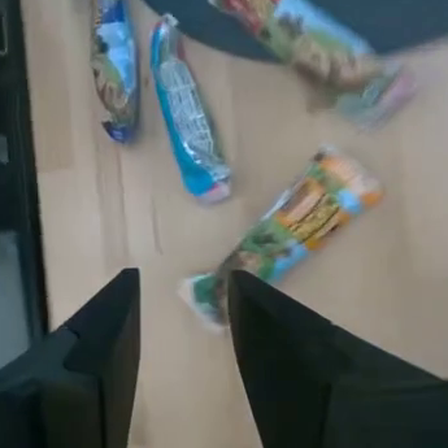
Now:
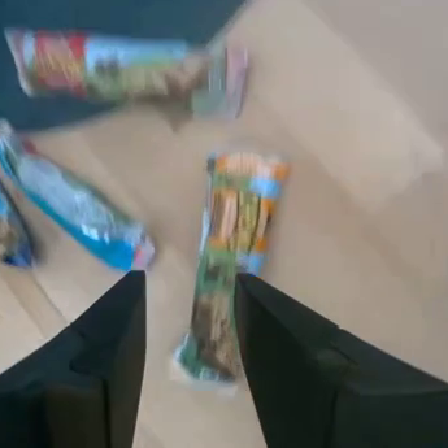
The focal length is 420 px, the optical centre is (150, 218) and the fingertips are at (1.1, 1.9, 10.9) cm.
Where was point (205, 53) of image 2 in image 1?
[383, 63]
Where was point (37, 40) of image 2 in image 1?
out of view
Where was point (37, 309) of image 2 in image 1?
[105, 180]
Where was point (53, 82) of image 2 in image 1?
[237, 5]
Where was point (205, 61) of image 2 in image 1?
[377, 70]
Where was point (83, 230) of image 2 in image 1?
[183, 144]
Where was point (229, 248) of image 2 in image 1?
[287, 229]
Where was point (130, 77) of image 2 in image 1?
[303, 44]
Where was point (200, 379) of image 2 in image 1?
[199, 308]
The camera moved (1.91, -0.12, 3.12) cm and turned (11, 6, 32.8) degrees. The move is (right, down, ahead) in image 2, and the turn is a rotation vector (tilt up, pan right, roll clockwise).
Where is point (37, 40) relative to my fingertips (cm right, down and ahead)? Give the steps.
In image 1: out of view, so can't triangulate
Depth ≈ 23.5 cm
Right of the camera = (x − centre x) × depth / focal length = (37 − 150) × 23.5 / 420 = -6.3 cm
Down from the camera = (y − centre y) × depth / focal length = (40 − 218) × 23.5 / 420 = -10.0 cm
From the fingertips = (right, down, depth) − fingertips = (-6.3, -10.0, 23.5) − (1.1, 1.9, 10.9) = (-7.4, -11.9, 12.6) cm
If I closed now, would that point be between the fingertips? no
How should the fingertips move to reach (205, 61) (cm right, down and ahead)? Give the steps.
In image 1: (377, 70)
Lens distortion: small
Without the rotation = (377, 70) rotated by (-11, -6, -32.8) degrees = (231, 80)
Shift in x = 231 − 205 = 26 px
Pixels from centre = 231 − 150 = 81 px
Depth = (focal length × move right − pixels from centre × move ahead) / shift = (420 × 1.91 − 81 × 3.12) / 26 = (802.2 − 252.72) / 26 = 549.48 / 26 = 21.1 cm
Right of the camera = (x − centre x) × depth / focal length = (205 − 150) × 21.1 / 420 = 2.8 cm
Down from the camera = (y − centre y) × depth / focal length = (61 − 218) × 21.1 / 420 = -7.9 cm
From the fingertips = (right, down, depth) − fingertips = (2.8, -7.9, 21.1) − (1.1, 1.9, 10.9) = (1.7, -9.8, 10.2) cm
If I closed now, would that point be between the fingertips? no
